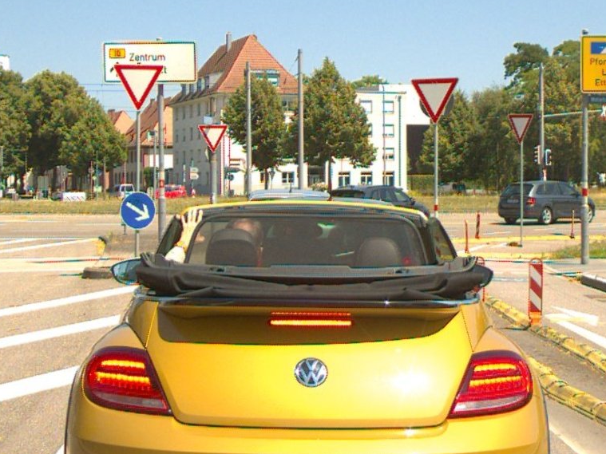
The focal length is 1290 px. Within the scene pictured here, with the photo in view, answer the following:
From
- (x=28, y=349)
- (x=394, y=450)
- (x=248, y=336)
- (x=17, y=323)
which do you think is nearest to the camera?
(x=394, y=450)

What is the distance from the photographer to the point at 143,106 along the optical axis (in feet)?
70.0

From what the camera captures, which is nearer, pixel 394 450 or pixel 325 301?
pixel 394 450

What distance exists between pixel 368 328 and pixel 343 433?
1.36 feet

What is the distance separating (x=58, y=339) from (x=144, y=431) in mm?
8843

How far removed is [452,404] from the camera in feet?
14.4

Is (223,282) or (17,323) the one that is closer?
(223,282)

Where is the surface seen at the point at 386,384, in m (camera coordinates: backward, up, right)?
(-4.39, -0.51, 0.28)

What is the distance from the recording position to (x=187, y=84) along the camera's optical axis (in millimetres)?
25557

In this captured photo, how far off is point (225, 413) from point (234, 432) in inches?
2.7

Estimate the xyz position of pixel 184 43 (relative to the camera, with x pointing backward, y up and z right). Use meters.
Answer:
(-25.43, 3.47, -2.35)

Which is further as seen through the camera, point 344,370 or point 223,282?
point 223,282

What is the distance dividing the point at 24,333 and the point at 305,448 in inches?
397

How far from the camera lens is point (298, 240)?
18.9ft

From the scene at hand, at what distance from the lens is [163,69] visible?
21.3 m

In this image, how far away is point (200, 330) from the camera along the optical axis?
4568 millimetres

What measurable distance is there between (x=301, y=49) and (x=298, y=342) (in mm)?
72433

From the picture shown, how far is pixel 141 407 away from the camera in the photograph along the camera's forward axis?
4.52 meters

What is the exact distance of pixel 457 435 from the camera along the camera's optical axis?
4.29 metres

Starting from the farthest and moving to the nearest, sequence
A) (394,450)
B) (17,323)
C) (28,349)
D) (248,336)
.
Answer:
(17,323) → (28,349) → (248,336) → (394,450)

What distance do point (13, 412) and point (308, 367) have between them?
4836 mm

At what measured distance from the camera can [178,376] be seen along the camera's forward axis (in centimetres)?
445

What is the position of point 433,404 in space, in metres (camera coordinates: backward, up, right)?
(-4.37, -0.57, 0.44)
